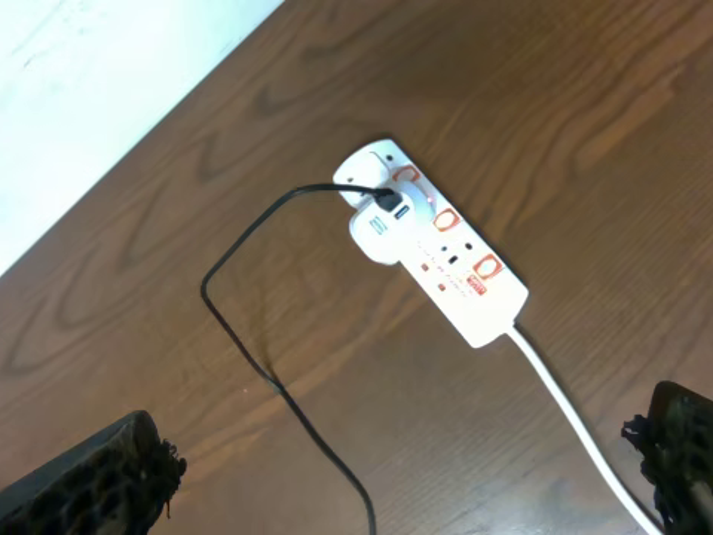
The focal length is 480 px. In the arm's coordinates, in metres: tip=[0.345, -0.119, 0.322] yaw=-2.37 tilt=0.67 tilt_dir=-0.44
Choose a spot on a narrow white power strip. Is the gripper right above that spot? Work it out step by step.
Narrow white power strip: at (410, 231)
Where the gripper would land: (496, 378)
Gap right in the picture ≈ -0.060 m
Gap up in the picture ≈ 0.119 m
Picture right, in the arm's axes = (cos(yaw), sin(yaw)) = (cos(-2.37), sin(-2.37)) = (-0.717, -0.697)
Picture up, in the arm's axes = (-sin(yaw), cos(yaw)) = (0.697, -0.717)
Move = gap right * picture right + gap up * picture up = -0.060 * (-0.717, -0.697) + 0.119 * (0.697, -0.717) = (0.126, -0.044) m
Goal = tip + move = (0.345, -0.119) + (0.126, -0.044) = (0.471, -0.163) m
Distance to move = sqrt(0.126^2 + (-0.044)^2) = 0.133 m
Lined up (within 0.02 m)? 0.133 >= 0.02, so no
